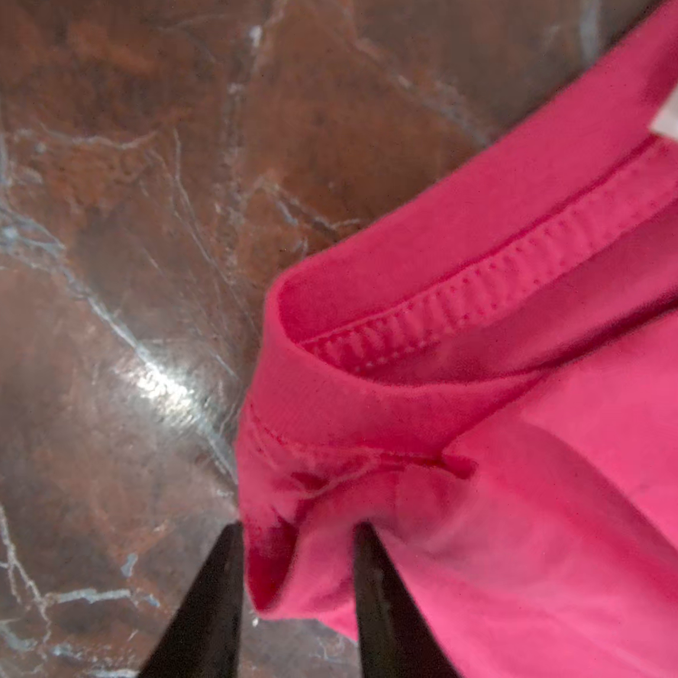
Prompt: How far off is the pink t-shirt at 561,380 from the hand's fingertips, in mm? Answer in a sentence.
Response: The gap between the jaw tips and the pink t-shirt at 561,380 is about 69 millimetres.

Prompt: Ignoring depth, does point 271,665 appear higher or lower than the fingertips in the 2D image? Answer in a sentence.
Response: Point 271,665 is lower in the 2D image.

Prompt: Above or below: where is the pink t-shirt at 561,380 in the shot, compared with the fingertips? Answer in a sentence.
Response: The pink t-shirt at 561,380 appears above the fingertips in the shot.

